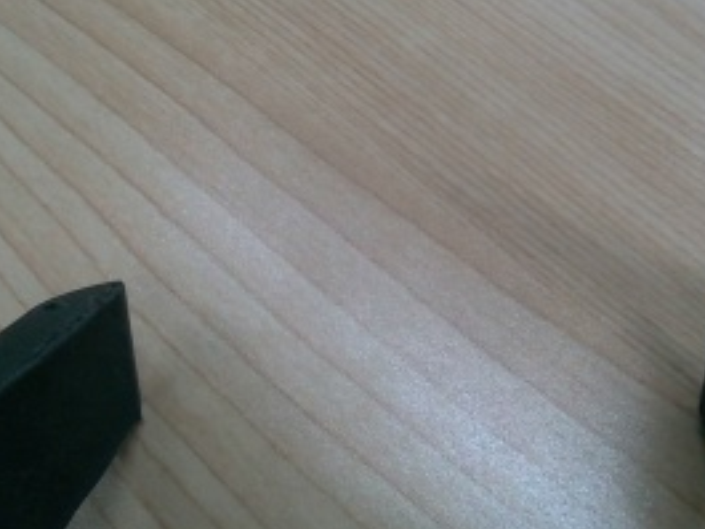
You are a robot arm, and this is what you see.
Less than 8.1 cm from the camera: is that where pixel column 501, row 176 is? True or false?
false
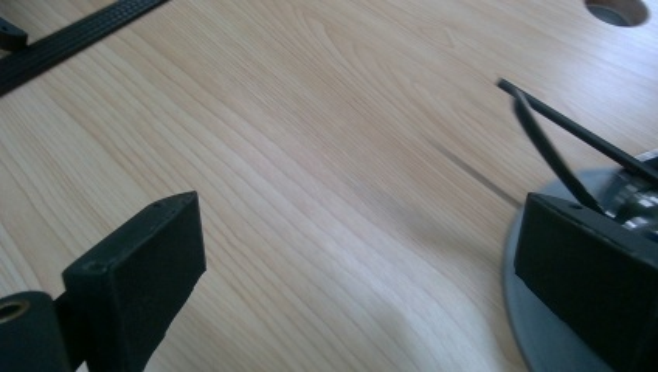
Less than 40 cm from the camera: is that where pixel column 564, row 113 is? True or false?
true
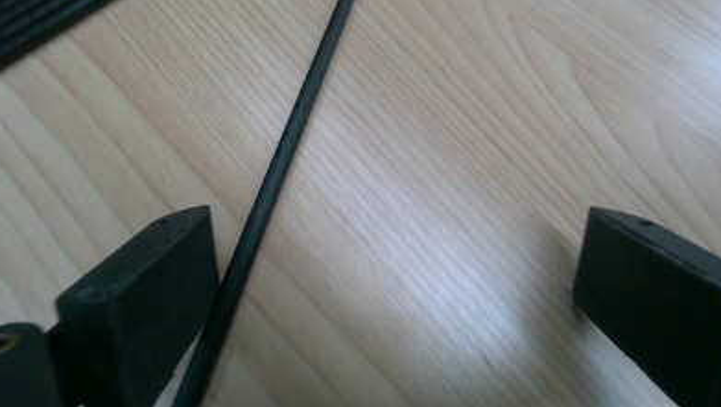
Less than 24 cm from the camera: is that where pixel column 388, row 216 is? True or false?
true
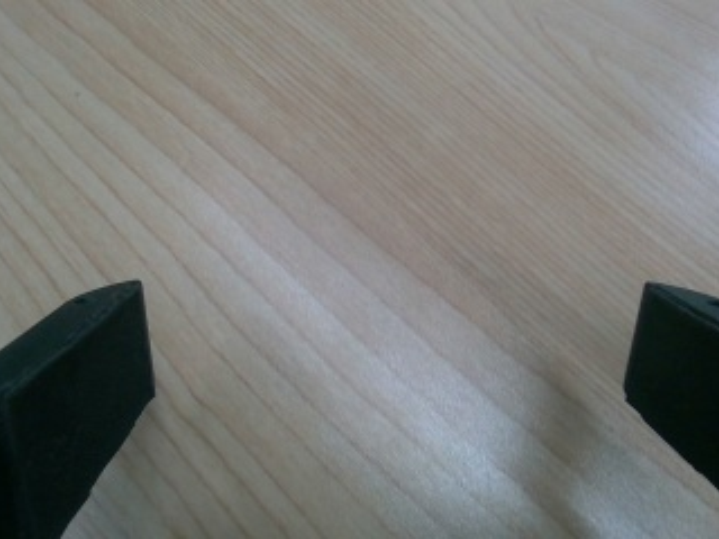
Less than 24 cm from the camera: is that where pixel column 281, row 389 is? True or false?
true
